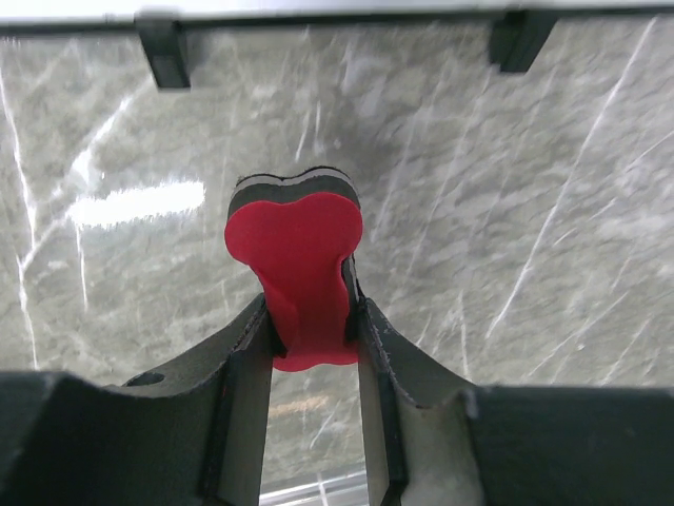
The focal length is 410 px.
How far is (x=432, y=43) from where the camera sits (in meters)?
0.193

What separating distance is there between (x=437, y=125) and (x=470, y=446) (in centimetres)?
19.6

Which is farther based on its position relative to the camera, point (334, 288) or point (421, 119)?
point (421, 119)

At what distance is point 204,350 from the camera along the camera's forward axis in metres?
0.093

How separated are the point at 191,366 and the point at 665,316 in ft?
1.185

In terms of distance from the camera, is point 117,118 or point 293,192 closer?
point 293,192

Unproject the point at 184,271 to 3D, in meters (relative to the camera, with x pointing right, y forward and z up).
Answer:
(-0.083, 0.226, -0.009)

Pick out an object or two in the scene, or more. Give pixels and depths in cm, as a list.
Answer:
- small red foam eraser (300, 278): 12.0 cm

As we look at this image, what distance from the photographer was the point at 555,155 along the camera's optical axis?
23.1 cm

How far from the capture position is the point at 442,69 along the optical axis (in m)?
0.199

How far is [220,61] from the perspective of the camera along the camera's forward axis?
181 millimetres

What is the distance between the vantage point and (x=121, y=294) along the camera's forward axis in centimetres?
22.6

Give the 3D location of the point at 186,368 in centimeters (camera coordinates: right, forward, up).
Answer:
(-3.0, 8.2, -2.2)

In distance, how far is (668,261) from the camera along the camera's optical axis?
284 millimetres

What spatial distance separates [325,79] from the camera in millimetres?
192

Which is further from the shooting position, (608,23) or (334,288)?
(608,23)

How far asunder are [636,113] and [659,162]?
0.040 meters

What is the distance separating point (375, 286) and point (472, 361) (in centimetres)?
10.4
